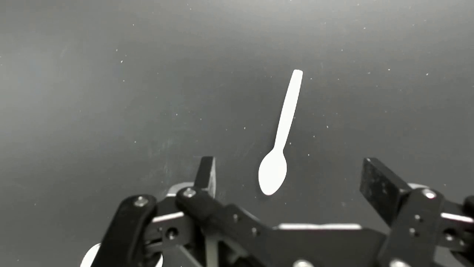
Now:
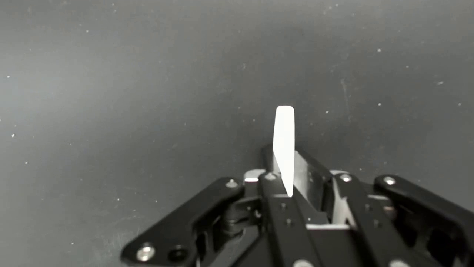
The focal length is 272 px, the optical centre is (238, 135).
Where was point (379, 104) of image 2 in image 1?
[338, 79]
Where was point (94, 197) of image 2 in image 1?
[161, 111]
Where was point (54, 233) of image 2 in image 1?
[125, 133]
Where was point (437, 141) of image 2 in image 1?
[364, 105]
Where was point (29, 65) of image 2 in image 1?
[148, 21]
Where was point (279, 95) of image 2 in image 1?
[287, 65]
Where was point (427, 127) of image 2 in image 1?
[360, 96]
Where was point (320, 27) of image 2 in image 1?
[315, 33]
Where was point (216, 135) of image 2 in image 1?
[247, 82]
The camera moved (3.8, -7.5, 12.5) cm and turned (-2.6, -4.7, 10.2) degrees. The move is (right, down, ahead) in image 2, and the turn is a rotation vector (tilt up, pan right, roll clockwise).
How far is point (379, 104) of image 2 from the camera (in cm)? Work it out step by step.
Match in image 1: (338, 79)
Lens distortion: small
With the camera's turn undone = (338, 79) rotated by (2.6, 4.7, -10.2) degrees = (352, 44)
Parallax in y = 44 - 104 = -60 px
Pixels from centre = 44 - 135 = -91 px
Depth = (focal length × move down - pixels from centre × move ahead) / parallax = (272 × (-7.5) - (-91) × 12.5) / (-60) = (-2040 - (-1137.5)) / (-60) = -902.5 / (-60) = 15.0 cm
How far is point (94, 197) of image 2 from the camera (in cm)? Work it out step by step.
Match in image 1: (161, 111)
Lens distortion: small
With the camera's turn undone = (161, 111) rotated by (2.6, 4.7, -10.2) degrees = (180, 111)
Parallax in x = 180 - 94 = 86 px
Pixels from centre = 180 - 238 = -58 px
Depth = (focal length × move right - pixels from centre × move ahead) / parallax = (272 × 3.8 - (-58) × 12.5) / 86 = (1033.6 - (-725)) / 86 = 1758.6 / 86 = 20.4 cm
